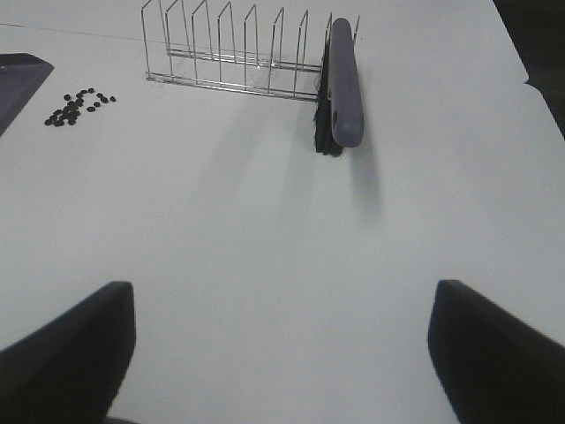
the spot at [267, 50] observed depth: 73.7 cm
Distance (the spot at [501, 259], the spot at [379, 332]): 16.2 cm
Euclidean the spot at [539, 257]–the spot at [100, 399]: 47.0 cm
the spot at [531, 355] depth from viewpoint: 8.1 cm
